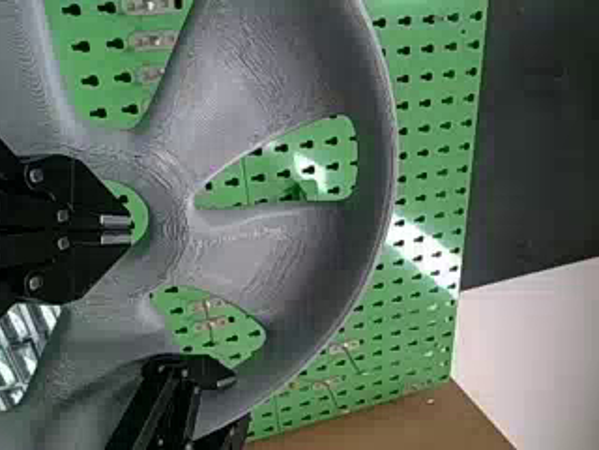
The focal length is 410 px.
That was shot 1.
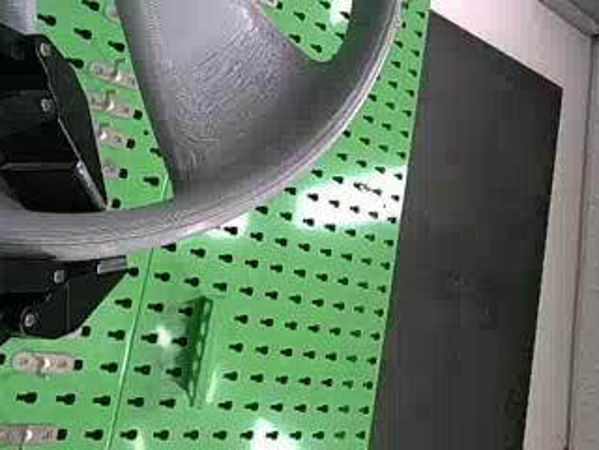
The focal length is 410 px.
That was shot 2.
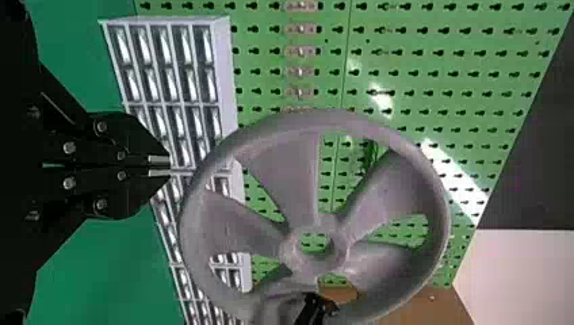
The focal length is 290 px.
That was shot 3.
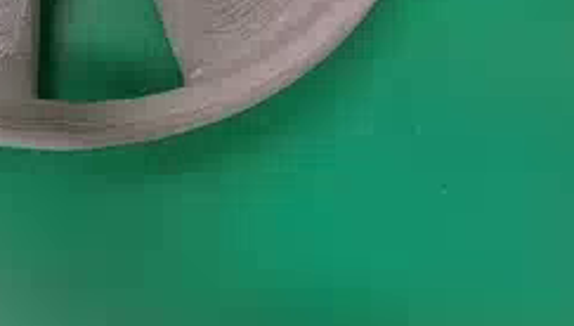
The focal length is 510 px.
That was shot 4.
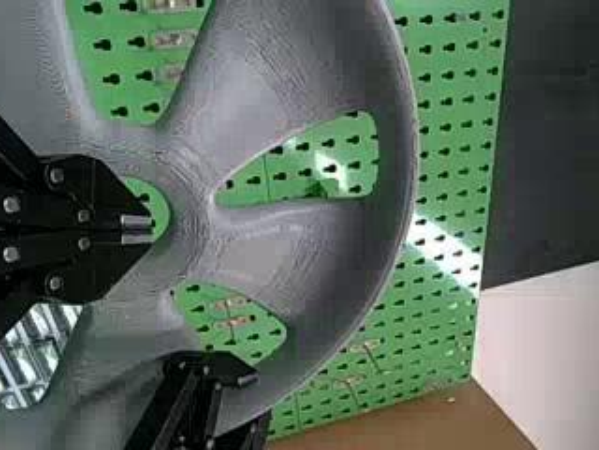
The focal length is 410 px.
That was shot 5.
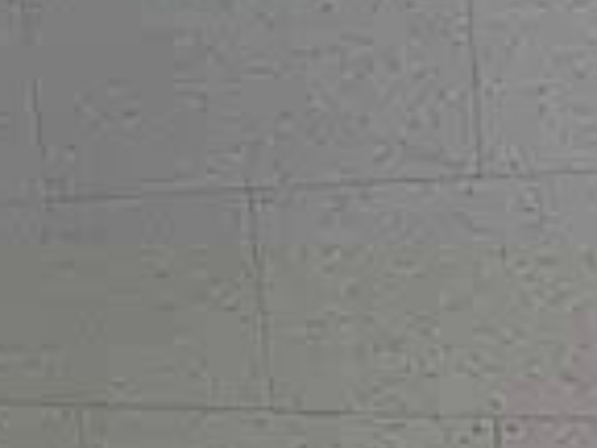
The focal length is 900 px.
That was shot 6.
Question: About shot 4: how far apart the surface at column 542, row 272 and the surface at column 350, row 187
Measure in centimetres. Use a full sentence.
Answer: The distance from the surface at column 542, row 272 to the surface at column 350, row 187 is 15.5 centimeters.

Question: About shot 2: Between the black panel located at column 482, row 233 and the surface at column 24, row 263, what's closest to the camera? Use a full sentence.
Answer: Between the black panel located at column 482, row 233 and the surface at column 24, row 263, the lens is nearest to the surface at column 24, row 263.

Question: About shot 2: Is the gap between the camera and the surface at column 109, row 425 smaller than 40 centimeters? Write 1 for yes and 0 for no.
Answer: 0

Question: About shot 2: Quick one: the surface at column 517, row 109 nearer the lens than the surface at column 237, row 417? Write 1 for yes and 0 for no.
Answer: 0

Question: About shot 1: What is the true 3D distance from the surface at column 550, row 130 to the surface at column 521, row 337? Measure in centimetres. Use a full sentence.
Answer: The segment joining the surface at column 550, row 130 and the surface at column 521, row 337 has a length of 65.5 centimeters.

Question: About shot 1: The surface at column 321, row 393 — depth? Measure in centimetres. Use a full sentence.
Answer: Measured from the camera, the surface at column 321, row 393 is 100.8 centimeters away.

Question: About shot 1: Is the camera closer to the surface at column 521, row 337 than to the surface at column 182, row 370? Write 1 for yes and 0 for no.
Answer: 0

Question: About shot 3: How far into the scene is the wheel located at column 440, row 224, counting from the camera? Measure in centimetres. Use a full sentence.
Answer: The wheel located at column 440, row 224 is at a depth of 30.7 centimeters.

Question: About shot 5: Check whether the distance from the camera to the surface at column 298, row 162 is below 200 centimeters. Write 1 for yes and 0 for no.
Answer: 1

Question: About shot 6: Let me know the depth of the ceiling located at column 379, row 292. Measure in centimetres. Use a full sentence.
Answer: From where the picture was taken, the ceiling located at column 379, row 292 is about 110.4 centimeters away.

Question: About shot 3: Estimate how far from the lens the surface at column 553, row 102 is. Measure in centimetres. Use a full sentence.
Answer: The surface at column 553, row 102 is at a depth of 82.2 centimeters.

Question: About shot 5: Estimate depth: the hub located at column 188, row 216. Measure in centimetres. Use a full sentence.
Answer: The distance from the camera to the hub located at column 188, row 216 is 18.0 centimeters.

